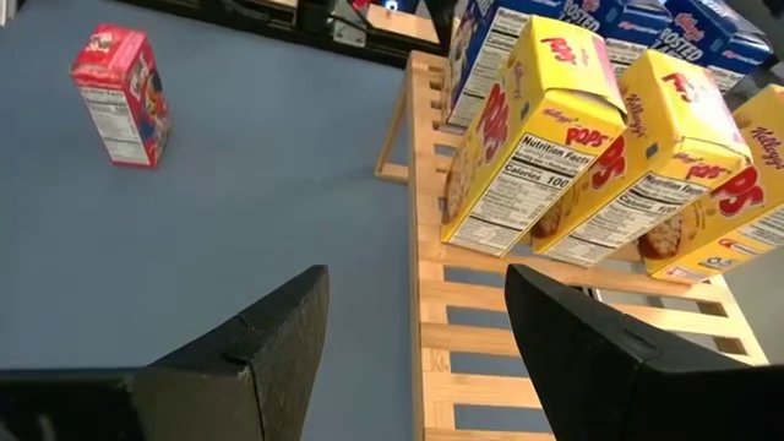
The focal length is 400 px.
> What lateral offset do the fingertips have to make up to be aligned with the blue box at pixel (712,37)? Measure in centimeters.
22.4 cm to the right, approximately.
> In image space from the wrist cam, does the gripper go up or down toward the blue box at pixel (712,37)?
Up, toward the blue box at pixel (712,37).
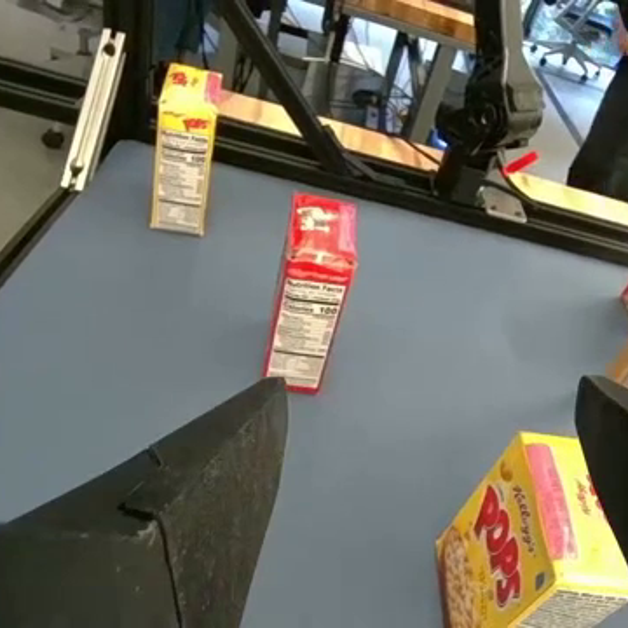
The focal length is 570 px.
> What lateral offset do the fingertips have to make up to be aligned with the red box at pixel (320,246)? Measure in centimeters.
5.4 cm to the left, approximately.
